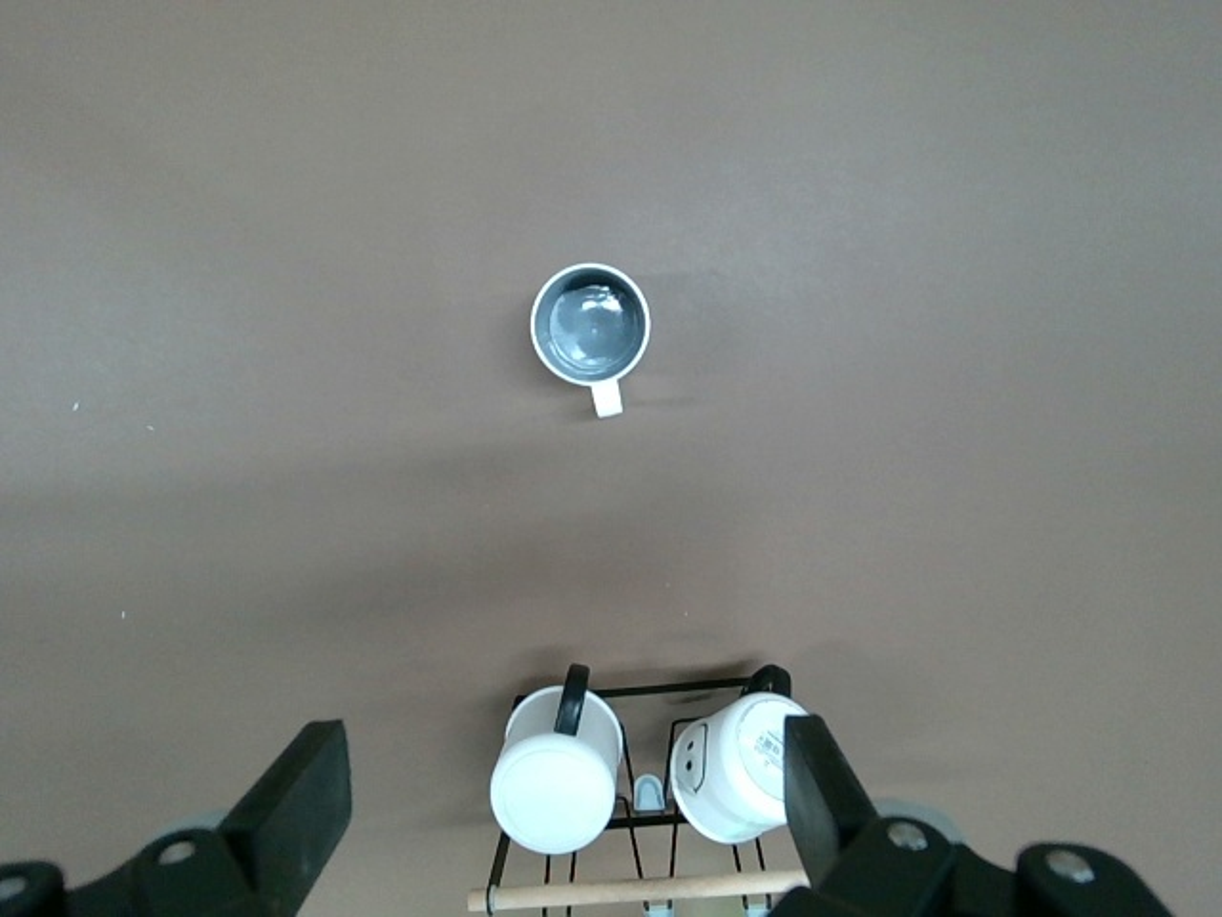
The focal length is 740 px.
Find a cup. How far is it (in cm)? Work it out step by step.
Position in the image: (558, 765)
Endpoints: (544, 853), (570, 668)
Span in the image = √((570 - 544)² + (853 - 668)²) = 187 px
Actual span ≈ 12.6 cm
Distance from the camera = focal length × actual span / span in the image = 740 × 12.6 / 187 = 49.9 cm
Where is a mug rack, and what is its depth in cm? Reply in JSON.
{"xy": [753, 883], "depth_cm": 47.1}
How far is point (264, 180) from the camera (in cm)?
58.2
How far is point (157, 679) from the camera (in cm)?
65.9
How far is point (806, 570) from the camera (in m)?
0.630
